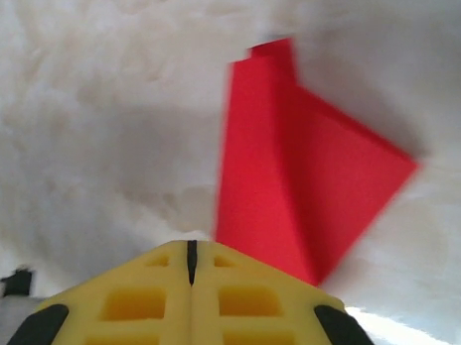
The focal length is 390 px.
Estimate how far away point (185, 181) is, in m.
0.211
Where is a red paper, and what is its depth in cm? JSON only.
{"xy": [308, 175], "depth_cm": 15.4}
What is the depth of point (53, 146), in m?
0.303
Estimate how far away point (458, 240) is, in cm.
13.0
